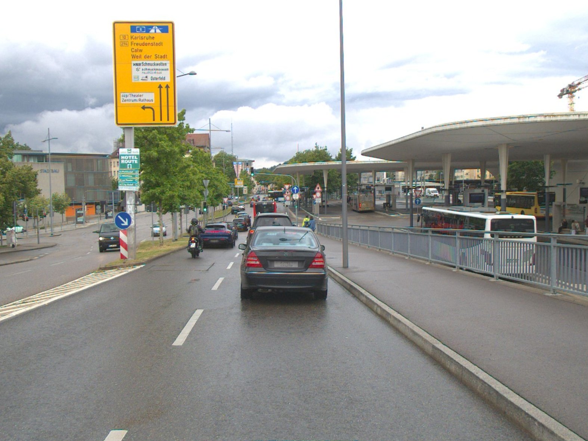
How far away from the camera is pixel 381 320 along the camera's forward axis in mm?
9405

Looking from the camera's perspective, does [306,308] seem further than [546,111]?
No

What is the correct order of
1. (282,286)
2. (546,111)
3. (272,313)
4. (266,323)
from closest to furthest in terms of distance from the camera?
(266,323) → (272,313) → (282,286) → (546,111)

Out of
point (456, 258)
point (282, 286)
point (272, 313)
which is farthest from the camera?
point (456, 258)

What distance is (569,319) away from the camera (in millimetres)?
7971

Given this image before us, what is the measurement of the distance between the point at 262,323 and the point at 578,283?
511 cm

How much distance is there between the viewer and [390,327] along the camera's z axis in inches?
347

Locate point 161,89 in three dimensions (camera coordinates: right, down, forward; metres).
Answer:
(-4.95, -4.65, 22.38)

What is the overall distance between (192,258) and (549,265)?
15.7 meters

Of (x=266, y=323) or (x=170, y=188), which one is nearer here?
(x=266, y=323)

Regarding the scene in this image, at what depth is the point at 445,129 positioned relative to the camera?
34.3m

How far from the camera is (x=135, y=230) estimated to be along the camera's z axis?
68.5 ft

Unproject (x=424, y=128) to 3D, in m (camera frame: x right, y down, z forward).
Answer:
(8.27, -5.56, 38.44)

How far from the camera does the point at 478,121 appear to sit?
32305mm

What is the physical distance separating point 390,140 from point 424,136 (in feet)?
33.9

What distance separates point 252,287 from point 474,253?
6057 mm

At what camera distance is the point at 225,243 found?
33.1 m

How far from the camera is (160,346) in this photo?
7.27 metres

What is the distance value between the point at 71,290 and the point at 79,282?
101 inches

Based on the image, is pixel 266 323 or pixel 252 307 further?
pixel 252 307

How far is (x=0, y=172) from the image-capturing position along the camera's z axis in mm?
51225

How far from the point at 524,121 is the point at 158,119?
1877cm

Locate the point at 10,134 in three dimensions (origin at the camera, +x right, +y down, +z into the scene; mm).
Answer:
(-27640, -7960, 58173)
